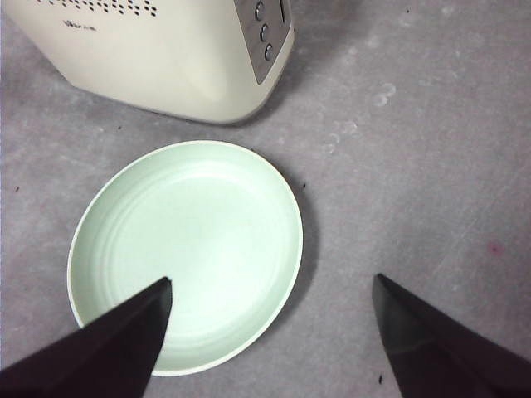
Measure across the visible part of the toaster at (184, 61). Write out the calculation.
Real span ≈ 23.7 cm
Edge pixels: (51, 61), (285, 61)
Span in the image = 285 - 51 = 234 px
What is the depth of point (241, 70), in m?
0.31
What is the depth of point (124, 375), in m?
0.09
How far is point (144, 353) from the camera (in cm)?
10.2
